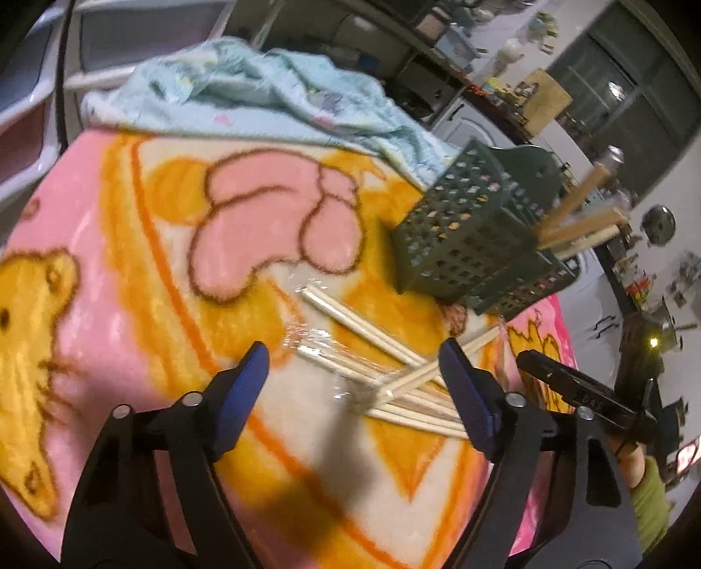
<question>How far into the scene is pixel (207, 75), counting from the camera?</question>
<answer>approx. 196 millimetres</answer>
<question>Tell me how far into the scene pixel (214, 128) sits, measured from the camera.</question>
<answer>approx. 201 millimetres</answer>
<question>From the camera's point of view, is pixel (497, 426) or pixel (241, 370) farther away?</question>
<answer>pixel (241, 370)</answer>
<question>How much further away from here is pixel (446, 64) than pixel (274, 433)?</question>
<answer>approx. 669 millimetres</answer>
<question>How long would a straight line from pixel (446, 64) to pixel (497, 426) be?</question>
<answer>approx. 1217 millimetres</answer>
